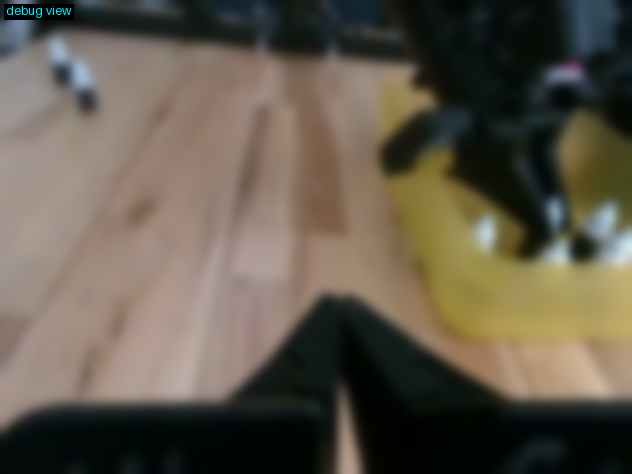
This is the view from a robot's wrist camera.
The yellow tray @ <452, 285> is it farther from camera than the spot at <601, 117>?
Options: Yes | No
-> No
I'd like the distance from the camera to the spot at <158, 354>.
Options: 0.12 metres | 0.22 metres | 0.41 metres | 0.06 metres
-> 0.22 metres
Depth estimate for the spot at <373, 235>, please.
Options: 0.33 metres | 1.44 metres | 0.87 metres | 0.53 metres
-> 0.33 metres
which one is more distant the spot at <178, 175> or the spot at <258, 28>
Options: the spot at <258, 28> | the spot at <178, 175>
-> the spot at <258, 28>
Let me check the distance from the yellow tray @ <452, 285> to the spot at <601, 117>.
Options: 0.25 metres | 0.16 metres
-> 0.25 metres
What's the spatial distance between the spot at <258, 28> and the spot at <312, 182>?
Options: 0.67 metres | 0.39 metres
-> 0.39 metres
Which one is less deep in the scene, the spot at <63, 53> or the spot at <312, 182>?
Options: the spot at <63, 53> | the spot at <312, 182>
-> the spot at <312, 182>
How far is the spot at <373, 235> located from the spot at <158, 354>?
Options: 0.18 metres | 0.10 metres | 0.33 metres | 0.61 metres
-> 0.18 metres
